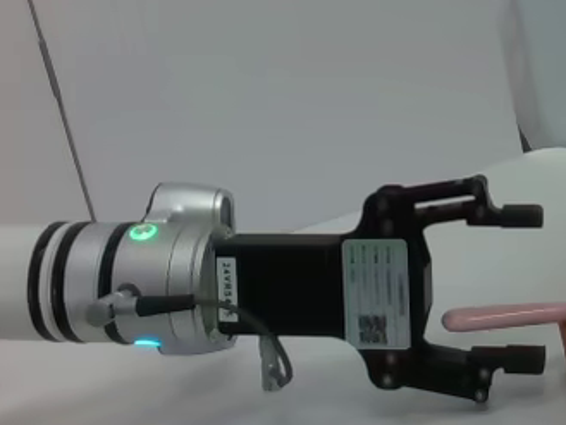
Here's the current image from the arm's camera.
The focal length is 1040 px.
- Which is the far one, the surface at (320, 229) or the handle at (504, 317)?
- the surface at (320, 229)
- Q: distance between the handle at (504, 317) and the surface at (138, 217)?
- It's about 48.6 cm.
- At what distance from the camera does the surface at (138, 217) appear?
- It's 90.5 cm away.
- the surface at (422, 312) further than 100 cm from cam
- no
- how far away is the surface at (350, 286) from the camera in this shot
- That's 47.3 cm.
